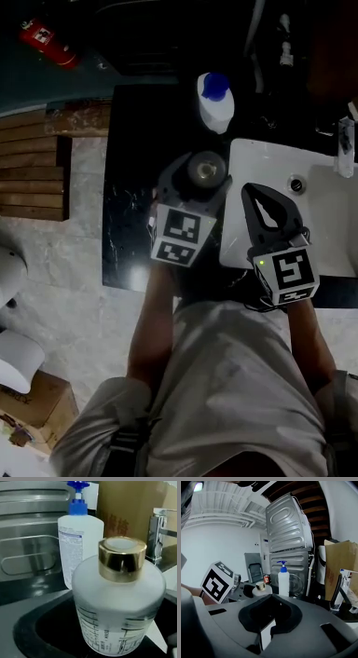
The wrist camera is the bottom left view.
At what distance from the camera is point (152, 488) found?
257 millimetres

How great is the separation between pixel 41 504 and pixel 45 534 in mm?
126

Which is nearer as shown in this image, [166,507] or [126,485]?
[166,507]

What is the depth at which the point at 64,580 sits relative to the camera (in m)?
0.23

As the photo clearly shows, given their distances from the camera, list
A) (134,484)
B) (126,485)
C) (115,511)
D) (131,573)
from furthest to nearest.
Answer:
(115,511) → (126,485) → (134,484) → (131,573)

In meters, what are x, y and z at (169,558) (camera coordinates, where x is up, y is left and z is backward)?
(0.024, -0.285, -0.316)

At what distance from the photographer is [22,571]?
1.626 feet

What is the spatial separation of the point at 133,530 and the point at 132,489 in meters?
0.18

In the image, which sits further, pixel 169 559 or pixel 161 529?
pixel 169 559

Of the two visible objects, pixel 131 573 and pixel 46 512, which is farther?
pixel 46 512

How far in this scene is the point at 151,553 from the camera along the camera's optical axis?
31.0 centimetres

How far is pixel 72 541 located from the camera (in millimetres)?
158

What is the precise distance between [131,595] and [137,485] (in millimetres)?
445

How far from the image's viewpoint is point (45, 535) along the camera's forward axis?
448mm

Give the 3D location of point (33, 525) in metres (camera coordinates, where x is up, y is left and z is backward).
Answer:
(0.168, 0.233, -0.410)

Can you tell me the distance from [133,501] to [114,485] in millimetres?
168

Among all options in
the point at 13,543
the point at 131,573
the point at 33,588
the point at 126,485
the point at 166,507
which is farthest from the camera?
the point at 13,543

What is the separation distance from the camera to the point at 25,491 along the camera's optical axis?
1.070ft

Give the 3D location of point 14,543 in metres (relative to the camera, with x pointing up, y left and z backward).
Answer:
(0.090, 0.317, -0.423)

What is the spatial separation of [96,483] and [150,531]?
0.94 m

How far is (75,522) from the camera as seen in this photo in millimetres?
146

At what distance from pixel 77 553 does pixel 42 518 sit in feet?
1.14

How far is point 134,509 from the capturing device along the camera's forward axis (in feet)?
1.18
